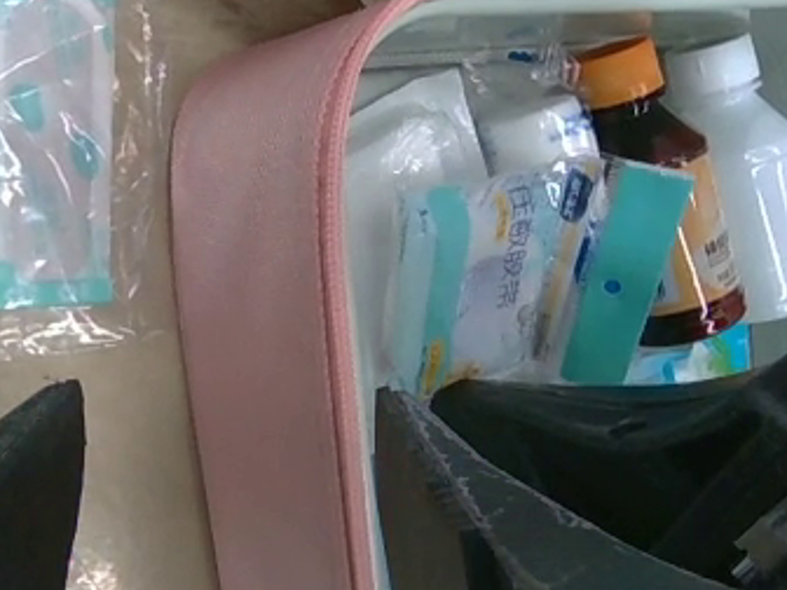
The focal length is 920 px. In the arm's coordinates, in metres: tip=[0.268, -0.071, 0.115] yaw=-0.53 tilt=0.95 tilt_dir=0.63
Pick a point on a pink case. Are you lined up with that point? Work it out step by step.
Pink case: pixel (258, 139)
Spot straight below the gripper: (47, 344)
Offset right in the picture ≈ 0.031 m
Offset up in the picture ≈ 0.050 m
Picture right, in the arm's axes = (cos(yaw), sin(yaw)) = (cos(-0.53), sin(-0.53)) = (0.863, -0.506)
Picture up, in the arm's axes = (-sin(yaw), cos(yaw)) = (0.506, 0.863)
Move = offset right × picture right + offset up × picture up = 0.031 × (0.863, -0.506) + 0.050 × (0.506, 0.863) = (0.052, 0.027) m
Target = tip + move = (0.268, -0.071) + (0.052, 0.027) = (0.320, -0.044) m
Distance to move = √(0.052² + 0.027²) = 0.059 m
Lined up (within 0.02 m)? 0.059 ≥ 0.02, so no
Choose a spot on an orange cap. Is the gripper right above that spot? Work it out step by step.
Orange cap: pixel (619, 71)
Spot straight below the gripper: (47, 344)
Offset right in the picture ≈ 0.170 m
Offset up in the picture ≈ 0.082 m
Picture right, in the arm's axes = (cos(yaw), sin(yaw)) = (cos(-0.53), sin(-0.53)) = (0.863, -0.506)
Picture up, in the arm's axes = (-sin(yaw), cos(yaw)) = (0.506, 0.863)
Move = offset right × picture right + offset up × picture up = 0.170 × (0.863, -0.506) + 0.082 × (0.506, 0.863) = (0.188, -0.015) m
Target = tip + move = (0.268, -0.071) + (0.188, -0.015) = (0.456, -0.086) m
Distance to move = √(0.188² + (-0.015)²) = 0.189 m
Lined up (within 0.02 m)? 0.189 ≥ 0.02, so no
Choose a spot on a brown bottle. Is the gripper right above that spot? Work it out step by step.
Brown bottle: pixel (701, 298)
Spot straight below the gripper: (47, 344)
Offset right in the picture ≈ 0.200 m
Offset up in the picture ≈ 0.011 m
Picture right, in the arm's axes = (cos(yaw), sin(yaw)) = (cos(-0.53), sin(-0.53)) = (0.863, -0.506)
Picture up, in the arm's axes = (-sin(yaw), cos(yaw)) = (0.506, 0.863)
Move = offset right × picture right + offset up × picture up = 0.200 × (0.863, -0.506) + 0.011 × (0.506, 0.863) = (0.178, -0.092) m
Target = tip + move = (0.268, -0.071) + (0.178, -0.092) = (0.446, -0.163) m
Distance to move = √(0.178² + (-0.092)²) = 0.200 m
Lined up (within 0.02 m)? 0.200 ≥ 0.02, so no
